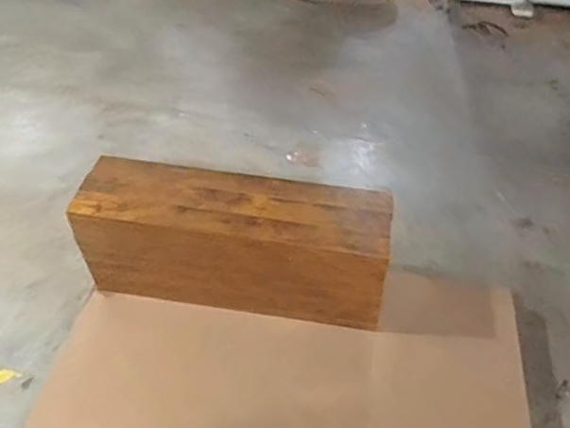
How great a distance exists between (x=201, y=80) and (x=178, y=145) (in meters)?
0.416

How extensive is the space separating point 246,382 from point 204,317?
8.01 inches

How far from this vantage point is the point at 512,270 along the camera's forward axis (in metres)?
1.764

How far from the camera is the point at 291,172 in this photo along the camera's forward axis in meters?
2.114

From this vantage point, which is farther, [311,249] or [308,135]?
[308,135]

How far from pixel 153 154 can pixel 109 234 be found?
2.936 feet

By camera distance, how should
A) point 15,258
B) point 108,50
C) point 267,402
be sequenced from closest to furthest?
point 267,402 → point 15,258 → point 108,50

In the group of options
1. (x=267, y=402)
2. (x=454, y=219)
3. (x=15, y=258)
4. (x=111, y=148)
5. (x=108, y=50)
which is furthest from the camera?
(x=108, y=50)

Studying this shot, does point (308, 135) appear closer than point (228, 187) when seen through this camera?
No

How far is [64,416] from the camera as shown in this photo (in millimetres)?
1269

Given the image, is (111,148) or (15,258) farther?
(111,148)

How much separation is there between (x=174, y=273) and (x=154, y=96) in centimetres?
126.0

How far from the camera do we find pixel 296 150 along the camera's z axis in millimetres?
2161

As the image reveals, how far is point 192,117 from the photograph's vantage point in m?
2.260

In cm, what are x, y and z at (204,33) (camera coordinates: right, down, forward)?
(-39.2, -87.8, 266.7)

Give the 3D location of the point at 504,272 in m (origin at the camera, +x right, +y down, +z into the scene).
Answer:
(0.709, 0.188, 1.768)

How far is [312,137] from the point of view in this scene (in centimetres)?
220.6

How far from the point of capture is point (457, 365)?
4.549 feet

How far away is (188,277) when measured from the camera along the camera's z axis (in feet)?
4.647

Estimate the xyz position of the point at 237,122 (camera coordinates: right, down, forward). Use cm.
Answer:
(-19.2, -37.1, 222.6)

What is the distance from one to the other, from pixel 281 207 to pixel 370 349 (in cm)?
42.0

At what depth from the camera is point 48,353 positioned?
4.922ft

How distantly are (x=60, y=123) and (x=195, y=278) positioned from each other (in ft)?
4.070
